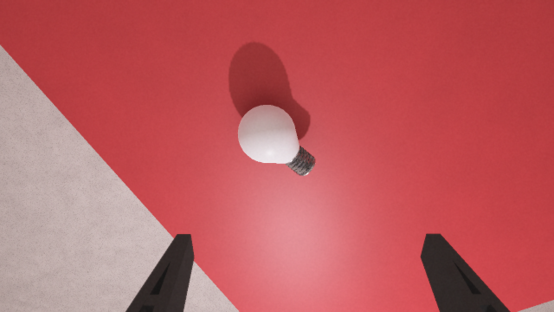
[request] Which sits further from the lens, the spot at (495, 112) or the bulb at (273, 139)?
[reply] the spot at (495, 112)
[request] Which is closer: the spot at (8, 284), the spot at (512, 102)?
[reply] the spot at (512, 102)
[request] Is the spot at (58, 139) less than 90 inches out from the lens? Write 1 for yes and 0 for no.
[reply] 1
